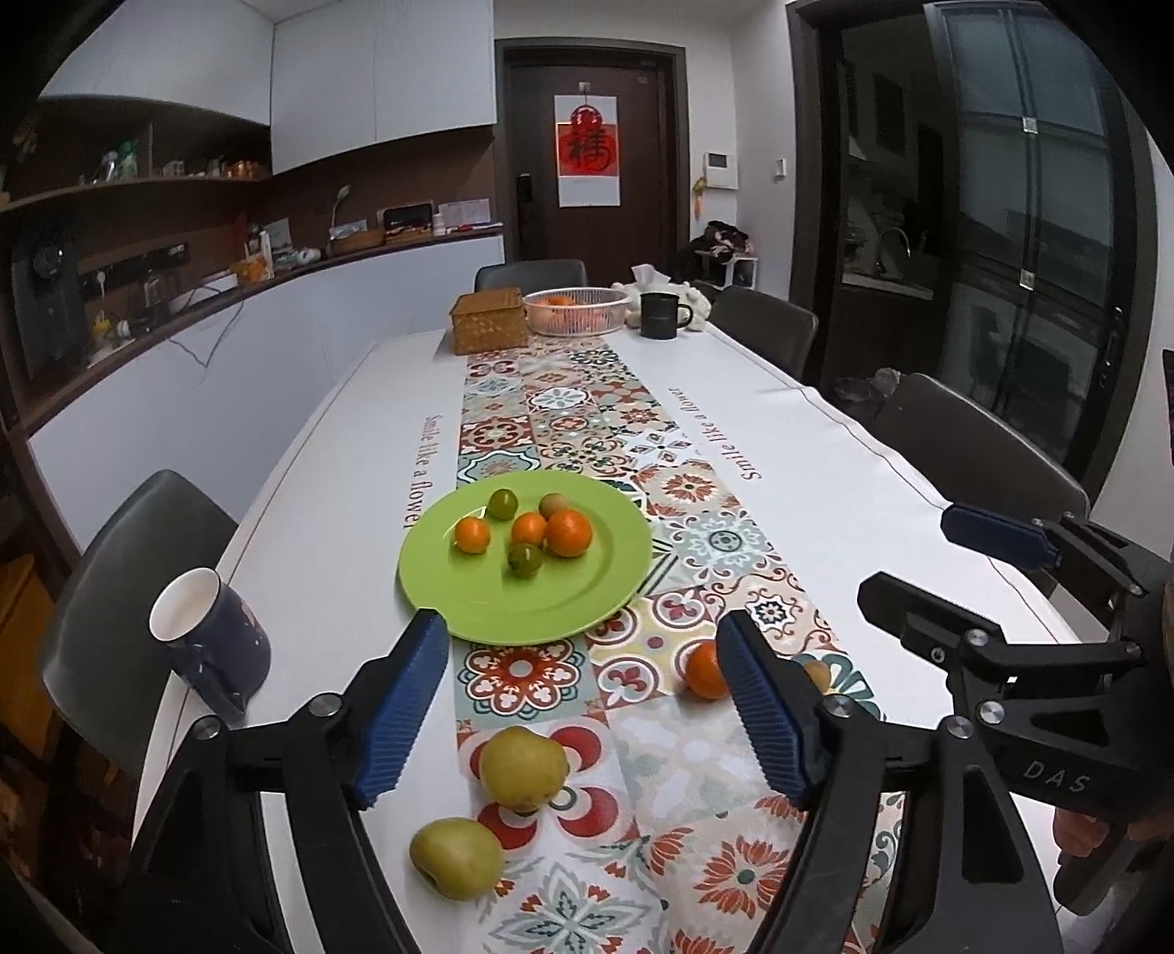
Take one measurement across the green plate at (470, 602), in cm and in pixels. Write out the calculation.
Physical span ≈ 21.7 cm
Edge pixels: (398, 560), (652, 554)
Apparent span = √((652 − 398)² + (560 − 554)²) = 254 px
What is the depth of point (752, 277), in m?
1.95
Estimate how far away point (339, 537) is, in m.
0.42
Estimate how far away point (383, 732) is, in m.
0.07
